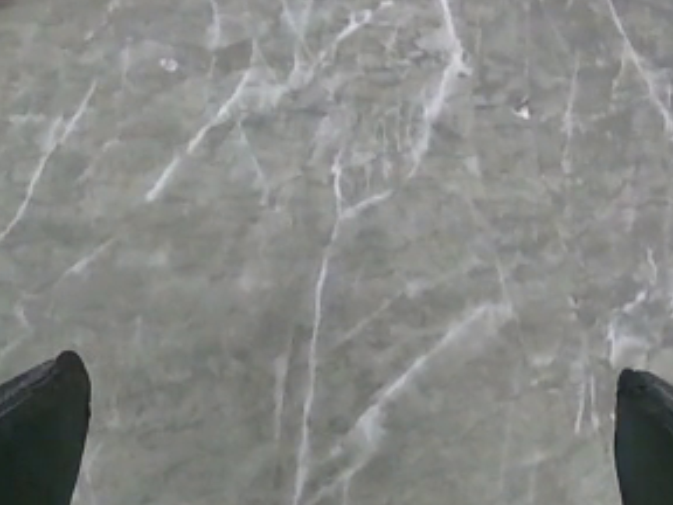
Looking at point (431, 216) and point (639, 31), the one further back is point (639, 31).
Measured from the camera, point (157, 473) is 34 cm away.
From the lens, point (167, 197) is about 39 cm away.
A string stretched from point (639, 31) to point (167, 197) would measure 29 cm.
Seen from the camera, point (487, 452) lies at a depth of 39 cm.
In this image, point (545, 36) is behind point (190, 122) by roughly 9 cm.
